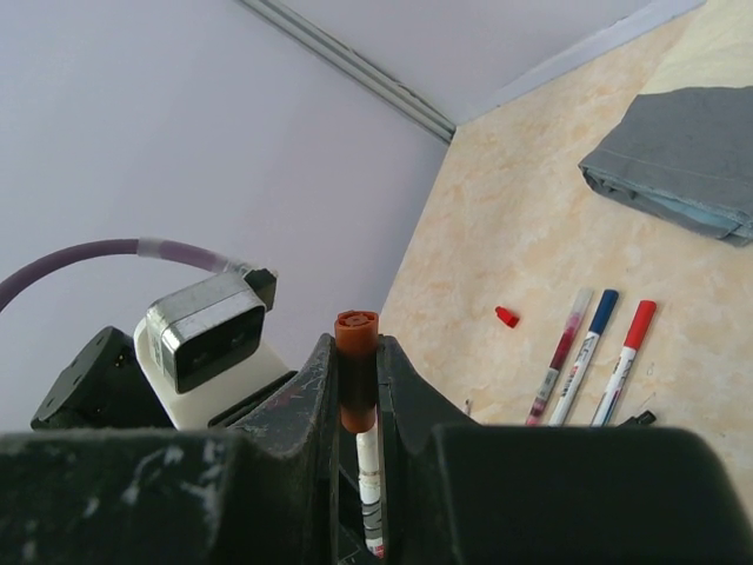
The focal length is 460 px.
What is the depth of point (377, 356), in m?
0.133
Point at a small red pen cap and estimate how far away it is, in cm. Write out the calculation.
Pixel: (644, 312)
Endpoints: (631, 347), (650, 300)
Size in the image = √((650 - 631)² + (347 - 300)²) = 51 px
Actual size ≈ 4.1 cm
Depth = focal length · actual size / size in the image = 460 · 4.1 / 51 = 37.0 cm
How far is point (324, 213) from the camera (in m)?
0.839
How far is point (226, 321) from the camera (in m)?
0.180
